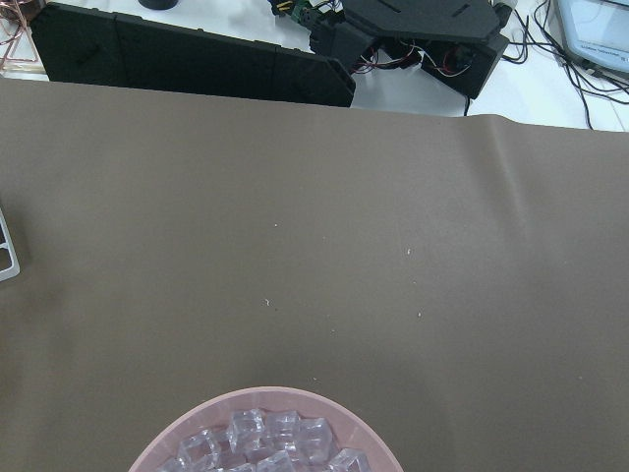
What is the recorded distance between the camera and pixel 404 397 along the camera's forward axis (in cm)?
42.2

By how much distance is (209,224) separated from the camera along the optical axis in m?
0.469

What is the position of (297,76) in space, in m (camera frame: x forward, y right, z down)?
(0.565, -0.022, -0.201)

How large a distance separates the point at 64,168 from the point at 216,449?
0.326 m

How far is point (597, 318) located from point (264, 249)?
0.370 m

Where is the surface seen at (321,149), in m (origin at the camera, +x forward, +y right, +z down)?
(0.541, 0.008, -0.105)

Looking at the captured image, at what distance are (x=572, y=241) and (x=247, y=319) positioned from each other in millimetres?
394

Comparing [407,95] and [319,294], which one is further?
[407,95]

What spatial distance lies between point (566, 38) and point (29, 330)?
1001 millimetres

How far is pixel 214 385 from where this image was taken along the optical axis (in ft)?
1.303

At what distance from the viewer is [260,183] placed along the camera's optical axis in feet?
1.655

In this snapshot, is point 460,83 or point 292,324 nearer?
point 292,324

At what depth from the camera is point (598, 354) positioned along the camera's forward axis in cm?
47.9

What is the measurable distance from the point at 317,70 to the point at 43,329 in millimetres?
404

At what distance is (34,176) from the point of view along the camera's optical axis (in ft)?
1.508

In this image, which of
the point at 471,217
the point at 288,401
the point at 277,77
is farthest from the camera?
the point at 277,77

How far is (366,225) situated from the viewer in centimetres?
50.3

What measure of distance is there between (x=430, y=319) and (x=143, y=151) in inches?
13.85

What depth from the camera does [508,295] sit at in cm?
49.3

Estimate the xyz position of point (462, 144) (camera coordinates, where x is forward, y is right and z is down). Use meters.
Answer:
(0.586, 0.189, -0.121)

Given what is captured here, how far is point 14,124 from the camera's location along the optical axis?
0.483 m

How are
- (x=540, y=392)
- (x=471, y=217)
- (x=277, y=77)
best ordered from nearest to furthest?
(x=540, y=392)
(x=471, y=217)
(x=277, y=77)

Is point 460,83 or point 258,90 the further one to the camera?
point 460,83
